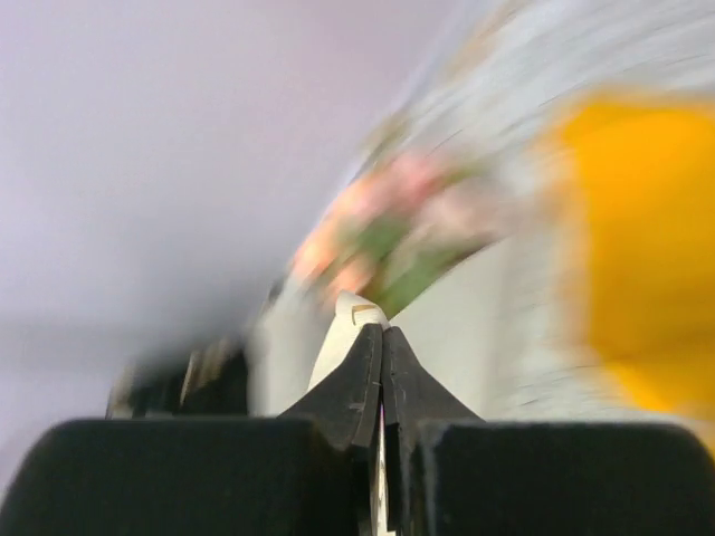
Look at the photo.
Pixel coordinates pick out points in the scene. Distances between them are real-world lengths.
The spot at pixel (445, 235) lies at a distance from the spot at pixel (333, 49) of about 0.242 meters.
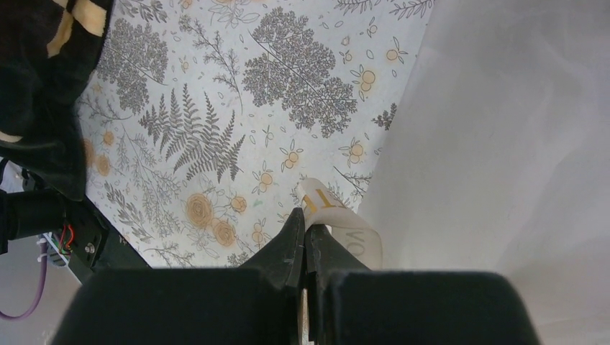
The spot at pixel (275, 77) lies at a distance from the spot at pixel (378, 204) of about 0.149 meters.
